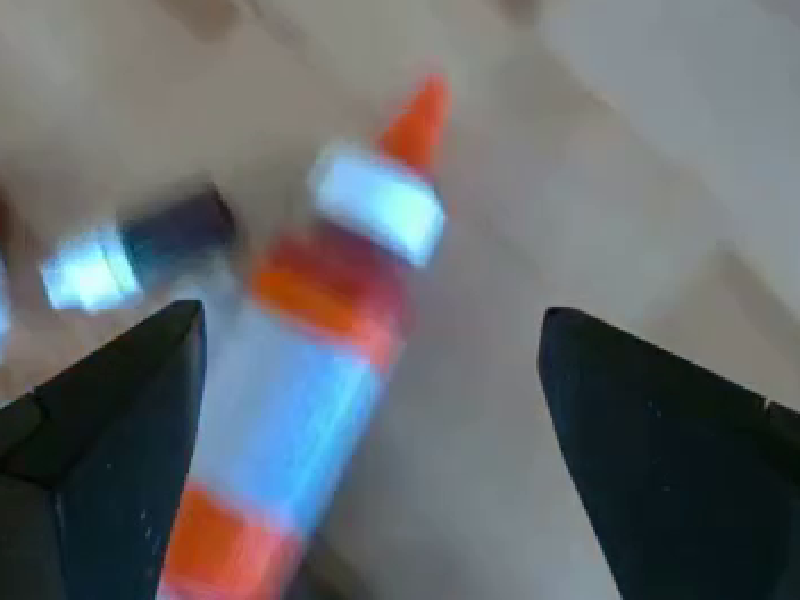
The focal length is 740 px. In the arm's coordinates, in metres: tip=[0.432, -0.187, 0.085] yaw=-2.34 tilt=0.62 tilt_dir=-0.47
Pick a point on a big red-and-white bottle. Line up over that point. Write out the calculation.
Big red-and-white bottle: at (298, 378)
Spot straight below the gripper: (424, 362)
Gap right in the picture ≈ -0.021 m
Gap up in the picture ≈ -0.004 m
Picture right, in the arm's axes = (cos(yaw), sin(yaw)) = (cos(-2.34), sin(-2.34)) = (-0.696, -0.718)
Picture up, in the arm's axes = (-sin(yaw), cos(yaw)) = (0.718, -0.696)
Move = gap right · picture right + gap up · picture up = -0.021 · (-0.696, -0.718) + (-0.004) · (0.718, -0.696) = (0.012, 0.018) m
Goal = tip + move = (0.432, -0.187) + (0.012, 0.018) = (0.444, -0.169) m
Distance to move = √(0.012² + 0.018²) = 0.022 m
Lined up before the move (within 0.02 m)? 0.022 ≥ 0.02, so no
